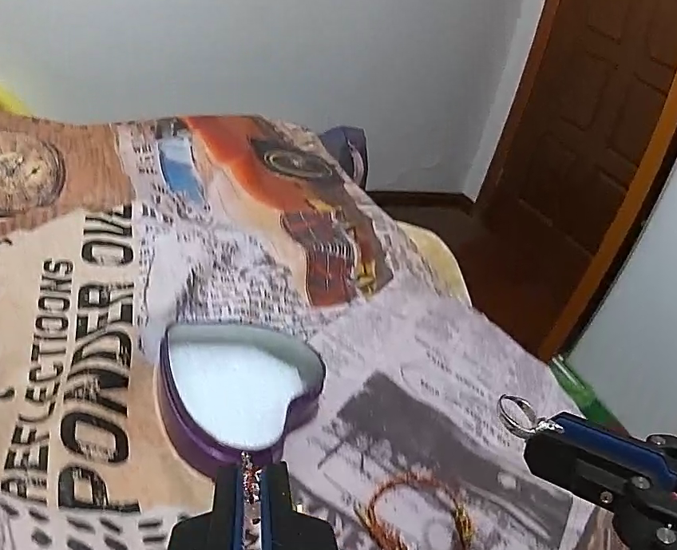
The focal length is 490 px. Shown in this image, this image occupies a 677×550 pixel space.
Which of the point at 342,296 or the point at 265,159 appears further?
the point at 265,159

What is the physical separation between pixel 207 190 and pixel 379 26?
1.312 m

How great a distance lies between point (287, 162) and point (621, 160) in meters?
1.565

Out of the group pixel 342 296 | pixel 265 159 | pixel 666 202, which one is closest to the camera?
pixel 342 296

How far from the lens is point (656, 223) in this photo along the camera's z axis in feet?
3.570

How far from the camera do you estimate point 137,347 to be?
28.8 cm

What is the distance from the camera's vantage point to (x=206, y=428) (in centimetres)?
24.4

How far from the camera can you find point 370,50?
1663 millimetres

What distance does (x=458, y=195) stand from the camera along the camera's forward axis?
240.2cm

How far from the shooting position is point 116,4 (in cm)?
111.7

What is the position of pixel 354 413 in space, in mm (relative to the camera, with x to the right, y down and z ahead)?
(11, 91, 316)

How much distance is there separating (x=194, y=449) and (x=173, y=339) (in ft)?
0.255

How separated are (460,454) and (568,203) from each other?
190.7cm

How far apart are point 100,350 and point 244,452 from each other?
0.110m

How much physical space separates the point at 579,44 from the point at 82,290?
7.016 ft

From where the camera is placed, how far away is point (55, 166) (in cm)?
52.0

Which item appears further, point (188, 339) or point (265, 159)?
point (265, 159)

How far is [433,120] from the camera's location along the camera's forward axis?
204.1 cm

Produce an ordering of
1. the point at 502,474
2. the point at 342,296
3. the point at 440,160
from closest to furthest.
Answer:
1. the point at 502,474
2. the point at 342,296
3. the point at 440,160

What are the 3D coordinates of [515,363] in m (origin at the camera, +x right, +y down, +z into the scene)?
(0.159, 0.073, 0.412)

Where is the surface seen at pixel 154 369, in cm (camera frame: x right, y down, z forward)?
(-11.6, 5.8, 29.0)

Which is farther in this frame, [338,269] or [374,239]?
[374,239]

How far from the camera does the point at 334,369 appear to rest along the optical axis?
0.348 m
